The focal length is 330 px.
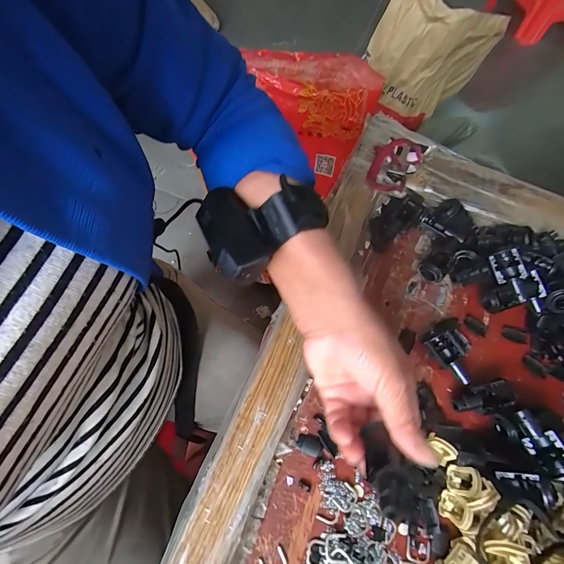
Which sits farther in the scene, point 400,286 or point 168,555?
point 400,286

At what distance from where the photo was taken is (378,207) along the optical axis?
372mm

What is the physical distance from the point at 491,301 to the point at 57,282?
1.188ft

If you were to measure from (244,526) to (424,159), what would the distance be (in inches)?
15.98

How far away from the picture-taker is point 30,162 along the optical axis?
0.134m

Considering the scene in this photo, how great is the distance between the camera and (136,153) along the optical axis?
7.47 inches

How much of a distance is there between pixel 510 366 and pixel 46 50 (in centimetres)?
41.4

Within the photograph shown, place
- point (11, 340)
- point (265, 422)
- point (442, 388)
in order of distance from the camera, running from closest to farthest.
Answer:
point (11, 340), point (265, 422), point (442, 388)

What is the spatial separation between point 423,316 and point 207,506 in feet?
0.845

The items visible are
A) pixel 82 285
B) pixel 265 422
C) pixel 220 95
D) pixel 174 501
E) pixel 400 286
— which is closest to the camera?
pixel 82 285

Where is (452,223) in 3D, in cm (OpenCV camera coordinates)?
(18.4, -6.3, 35.2)

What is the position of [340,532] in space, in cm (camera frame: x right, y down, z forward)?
(4.6, 19.8, 25.7)

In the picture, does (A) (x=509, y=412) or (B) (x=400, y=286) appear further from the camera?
(B) (x=400, y=286)

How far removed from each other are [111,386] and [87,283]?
0.125 meters

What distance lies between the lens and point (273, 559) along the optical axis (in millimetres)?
250

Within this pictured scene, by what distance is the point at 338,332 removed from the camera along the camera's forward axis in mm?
213

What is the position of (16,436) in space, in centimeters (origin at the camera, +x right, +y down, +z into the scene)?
(-11.6, 6.7, 14.2)

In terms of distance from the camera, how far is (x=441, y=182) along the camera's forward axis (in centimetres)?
36.7

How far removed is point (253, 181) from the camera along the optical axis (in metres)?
0.241

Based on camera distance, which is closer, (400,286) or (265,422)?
(265,422)

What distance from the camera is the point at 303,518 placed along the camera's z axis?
26.3cm

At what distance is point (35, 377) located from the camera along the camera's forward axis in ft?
0.470

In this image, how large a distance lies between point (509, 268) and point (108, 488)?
43.4cm
